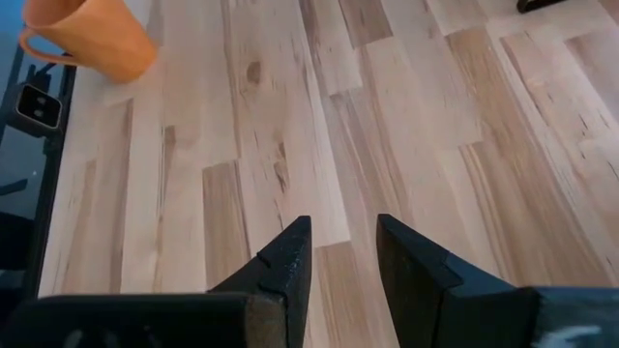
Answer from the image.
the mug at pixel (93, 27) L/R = Left.
